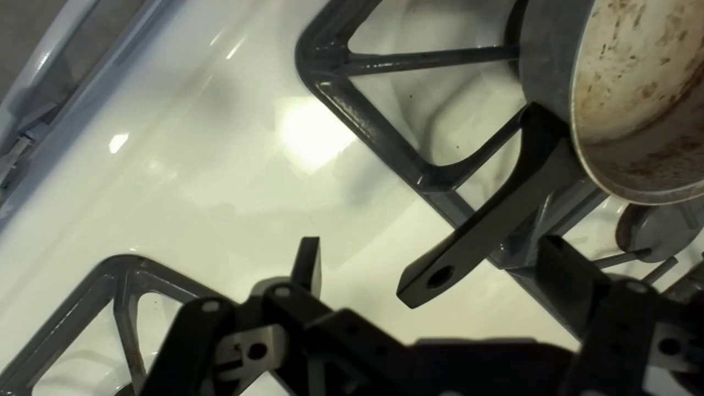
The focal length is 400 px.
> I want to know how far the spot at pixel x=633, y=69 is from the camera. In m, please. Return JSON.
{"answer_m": 0.232}
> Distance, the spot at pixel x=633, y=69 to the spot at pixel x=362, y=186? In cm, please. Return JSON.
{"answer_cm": 17.2}
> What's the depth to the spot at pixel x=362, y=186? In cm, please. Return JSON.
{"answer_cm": 26.4}
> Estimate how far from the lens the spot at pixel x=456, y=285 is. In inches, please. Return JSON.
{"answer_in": 13.1}
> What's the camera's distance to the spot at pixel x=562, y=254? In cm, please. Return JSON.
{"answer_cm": 13.9}
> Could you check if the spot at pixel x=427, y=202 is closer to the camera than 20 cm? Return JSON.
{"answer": false}
